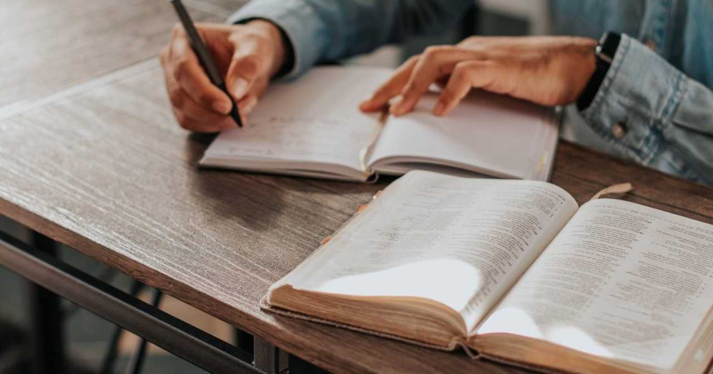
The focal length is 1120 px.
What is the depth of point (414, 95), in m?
0.816
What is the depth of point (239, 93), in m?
0.808
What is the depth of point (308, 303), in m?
0.626
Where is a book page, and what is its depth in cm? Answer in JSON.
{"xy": [440, 241], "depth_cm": 65.4}
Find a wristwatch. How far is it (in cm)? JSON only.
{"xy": [600, 68], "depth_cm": 81.0}
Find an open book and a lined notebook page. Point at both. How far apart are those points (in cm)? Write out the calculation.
Open book: pixel (383, 140), depth: about 78.3 cm
Lined notebook page: pixel (308, 119), depth: about 82.3 cm
Gap across the image: about 5.7 cm
Depth gap = 82.3 - 78.3 = 4.0 cm
Straight-line distance = sqrt(gap across the image^2 + depth gap^2) = sqrt(5.7^2 + 4.0^2) = 7.0 cm
